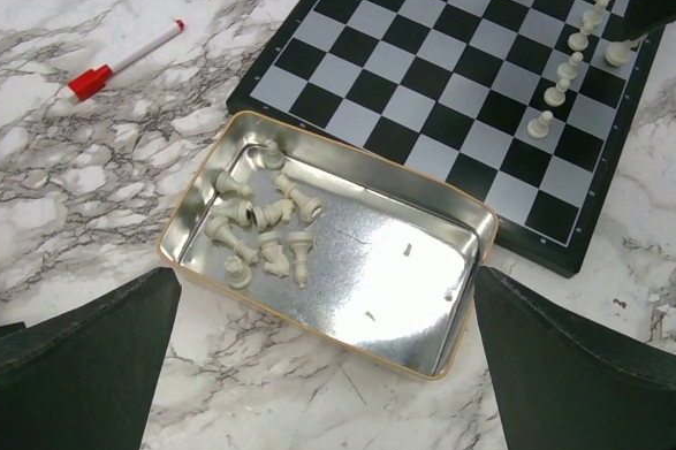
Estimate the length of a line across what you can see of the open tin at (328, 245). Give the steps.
True span ≈ 12.3 cm
Edge pixels: (295, 324), (368, 153)
Span in pixels = sqrt((368 - 295)^2 + (324 - 153)^2) = 186 px
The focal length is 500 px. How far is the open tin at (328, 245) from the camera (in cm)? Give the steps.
Distance from the camera = focal length * true span / span in pixels = 500 * 12.3 / 186 = 33.1 cm
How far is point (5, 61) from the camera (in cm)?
40.3
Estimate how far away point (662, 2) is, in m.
0.330
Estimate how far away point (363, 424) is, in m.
0.315
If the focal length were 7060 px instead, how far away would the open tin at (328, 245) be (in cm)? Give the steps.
Distance from the camera = focal length * true span / span in pixels = 7060 * 12.3 / 186 = 466.9 cm
